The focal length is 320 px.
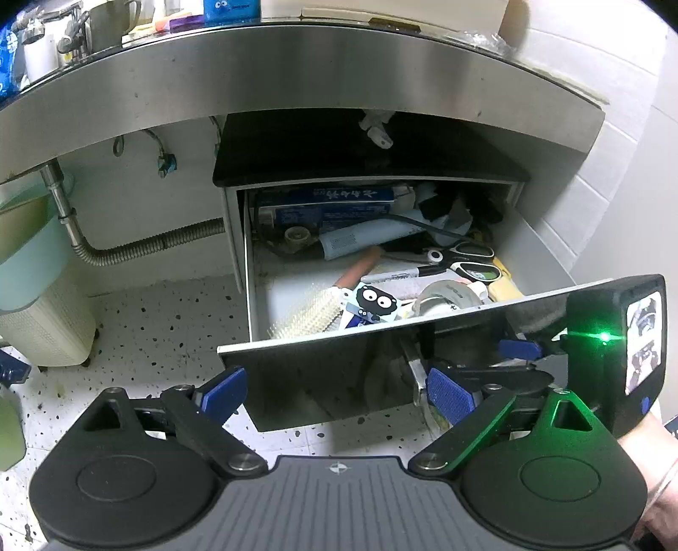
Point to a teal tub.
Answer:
(30, 254)

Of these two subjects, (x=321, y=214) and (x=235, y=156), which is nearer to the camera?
(x=235, y=156)

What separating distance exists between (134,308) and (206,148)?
65.0cm

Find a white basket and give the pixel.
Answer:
(47,326)

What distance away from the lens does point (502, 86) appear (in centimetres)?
22.5

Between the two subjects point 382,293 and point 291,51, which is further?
point 382,293

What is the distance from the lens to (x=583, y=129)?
277 millimetres

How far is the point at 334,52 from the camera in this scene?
0.182 m

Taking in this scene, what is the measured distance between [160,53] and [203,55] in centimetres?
3.3

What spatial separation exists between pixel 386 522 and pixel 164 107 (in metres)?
0.270

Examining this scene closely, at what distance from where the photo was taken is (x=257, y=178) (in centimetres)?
34.6

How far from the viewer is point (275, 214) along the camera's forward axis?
43.0 centimetres

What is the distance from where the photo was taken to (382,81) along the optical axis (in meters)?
0.210

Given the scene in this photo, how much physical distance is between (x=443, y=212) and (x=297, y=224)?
0.717 ft

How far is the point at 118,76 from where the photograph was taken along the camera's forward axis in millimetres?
141

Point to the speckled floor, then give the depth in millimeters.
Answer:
(170, 322), 941 millimeters

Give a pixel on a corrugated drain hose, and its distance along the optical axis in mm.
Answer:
[148, 246], 635 mm

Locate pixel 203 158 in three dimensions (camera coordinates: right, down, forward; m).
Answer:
(-0.373, -0.347, 0.709)

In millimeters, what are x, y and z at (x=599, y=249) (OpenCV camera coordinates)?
(381, -62, 353)

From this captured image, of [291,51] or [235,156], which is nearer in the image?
[291,51]

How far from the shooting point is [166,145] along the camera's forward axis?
2.100 feet
